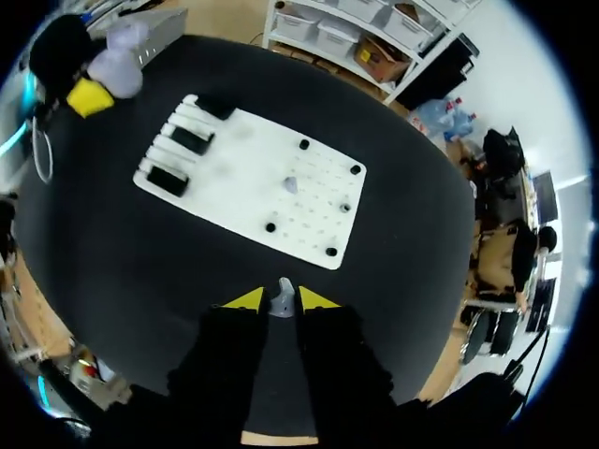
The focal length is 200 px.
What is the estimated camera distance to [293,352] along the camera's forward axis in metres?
0.219

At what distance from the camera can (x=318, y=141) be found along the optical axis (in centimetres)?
27.1

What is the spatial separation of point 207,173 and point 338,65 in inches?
66.16

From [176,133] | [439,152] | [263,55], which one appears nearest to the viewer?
[176,133]

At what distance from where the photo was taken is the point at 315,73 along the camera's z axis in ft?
0.976

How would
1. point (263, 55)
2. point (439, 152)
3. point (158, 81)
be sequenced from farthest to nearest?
point (439, 152) → point (263, 55) → point (158, 81)

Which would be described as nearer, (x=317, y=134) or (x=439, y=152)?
(x=317, y=134)

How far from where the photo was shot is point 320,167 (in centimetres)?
25.8

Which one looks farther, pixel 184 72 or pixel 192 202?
pixel 184 72

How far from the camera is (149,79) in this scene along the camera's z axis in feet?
0.762

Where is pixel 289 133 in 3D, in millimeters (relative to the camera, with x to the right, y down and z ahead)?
(2, -118, 257)

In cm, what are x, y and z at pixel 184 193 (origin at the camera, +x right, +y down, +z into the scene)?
(-12.6, -3.0, 21.7)

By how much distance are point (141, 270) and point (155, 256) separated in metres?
0.031

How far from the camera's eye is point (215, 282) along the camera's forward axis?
216mm

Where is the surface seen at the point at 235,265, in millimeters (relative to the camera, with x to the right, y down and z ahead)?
(-62, 56, 223)

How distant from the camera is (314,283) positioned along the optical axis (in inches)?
9.39

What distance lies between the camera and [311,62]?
1.228 m

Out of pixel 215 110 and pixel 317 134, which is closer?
pixel 215 110

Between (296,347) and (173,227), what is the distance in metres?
0.219

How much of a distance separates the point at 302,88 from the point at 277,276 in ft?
0.978

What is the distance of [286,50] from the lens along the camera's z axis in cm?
120.4

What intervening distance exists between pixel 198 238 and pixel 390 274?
10.70 inches

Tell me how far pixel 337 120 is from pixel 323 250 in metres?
0.206
